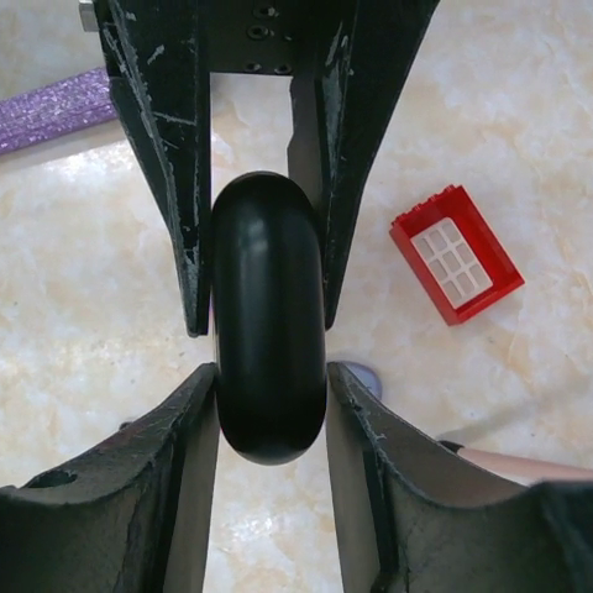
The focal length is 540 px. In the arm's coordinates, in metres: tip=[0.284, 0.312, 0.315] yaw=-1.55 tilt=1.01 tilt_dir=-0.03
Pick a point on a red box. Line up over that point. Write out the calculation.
Red box: at (452, 252)
Spot straight below the gripper: (274, 373)
Gap right in the image ~ 0.173 m
Gap up in the image ~ 0.105 m
Image right, in the arm's axes = (cos(yaw), sin(yaw)) = (cos(-1.55), sin(-1.55)) = (0.021, -1.000)
Image up, in the arm's axes = (-sin(yaw), cos(yaw)) = (1.000, 0.021)
Move = gap right * image right + gap up * image up = 0.173 * (0.021, -1.000) + 0.105 * (1.000, 0.021) = (0.109, -0.171) m
New position = tip + move = (0.284, 0.312) + (0.109, -0.171) = (0.393, 0.141) m
Length of the move = sqrt(0.109**2 + (-0.171)**2) = 0.203 m
Lined up already (within 0.02 m)? 0.203 >= 0.02, so no
